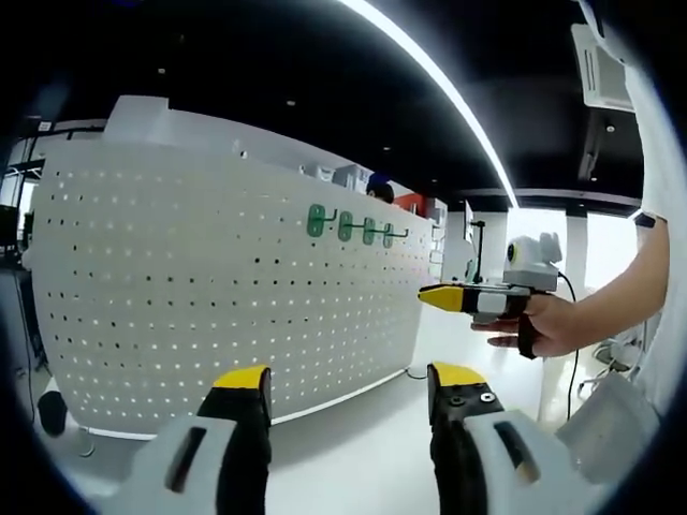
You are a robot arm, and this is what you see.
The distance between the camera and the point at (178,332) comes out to eight inches.
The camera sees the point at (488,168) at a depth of one hundred twenty-eight inches.
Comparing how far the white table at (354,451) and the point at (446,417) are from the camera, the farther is the white table at (354,451).
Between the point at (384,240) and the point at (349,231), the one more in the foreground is the point at (349,231).
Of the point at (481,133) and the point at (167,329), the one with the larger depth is the point at (481,133).
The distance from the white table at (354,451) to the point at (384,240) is fourteen inches.
